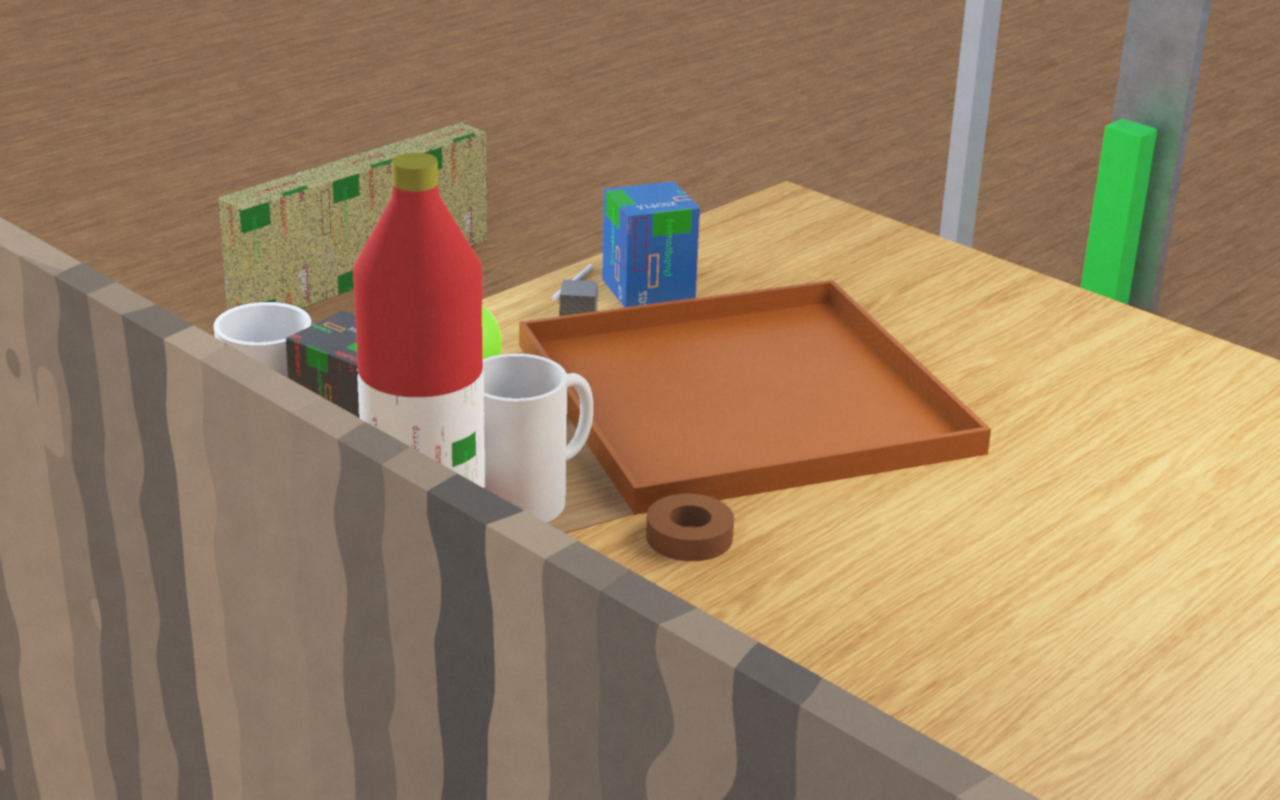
**How far off is the bottle at (422, 324) from whoever took this picture?**
4.2 ft.

**How far off is the spot at pixel (1273, 138) from whoever took this picture?**
15.1 ft.

**How far off is the tray at (751, 394) from whoever took this picture?**
5.4 ft.

**How far off is the block at (578, 297) from whoever took this picture?**
5.7 ft.

**How far off is the spot at pixel (702, 534) from whoever took this picture?**
4.7 ft.

